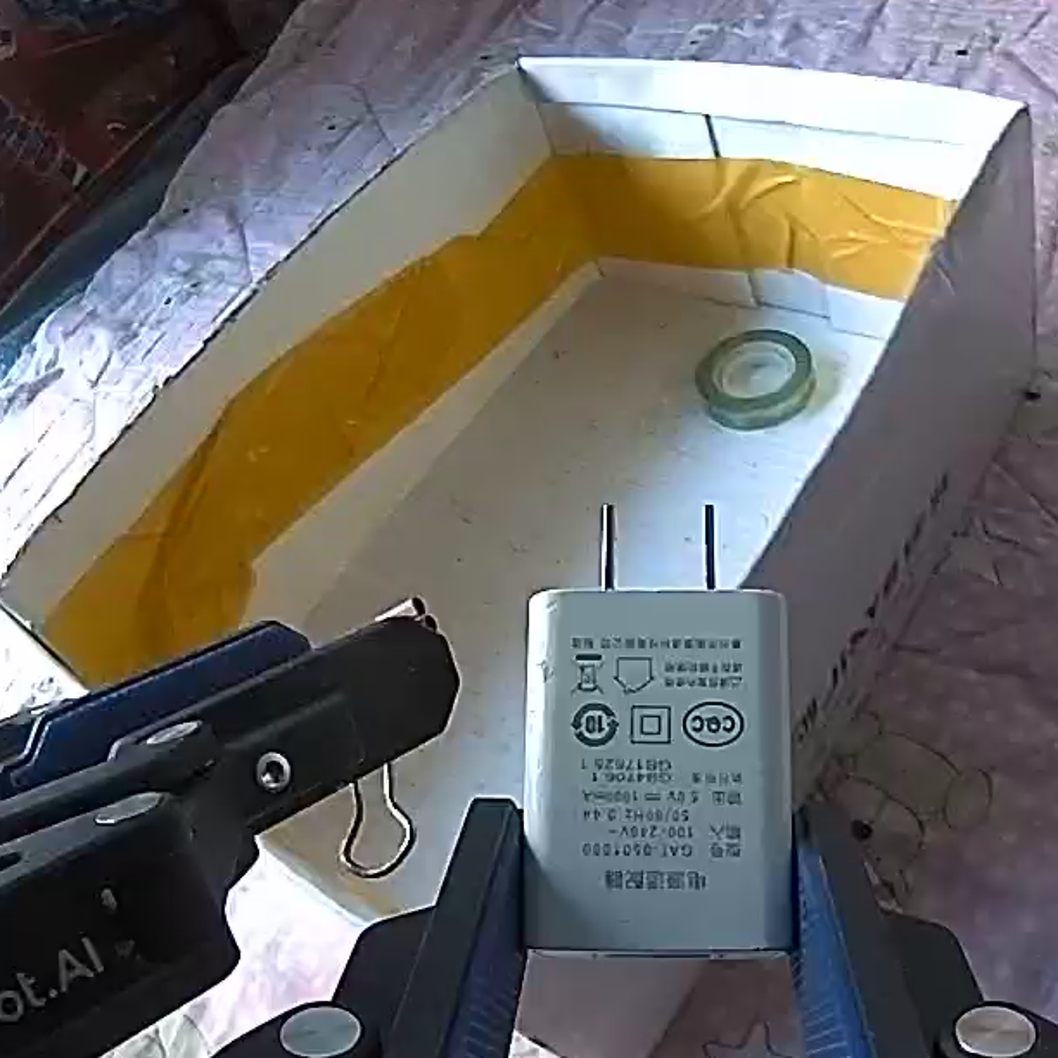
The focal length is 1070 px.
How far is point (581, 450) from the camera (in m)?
0.433
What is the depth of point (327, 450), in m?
0.402
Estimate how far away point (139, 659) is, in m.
0.352
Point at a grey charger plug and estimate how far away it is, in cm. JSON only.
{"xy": [657, 806], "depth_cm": 11.3}
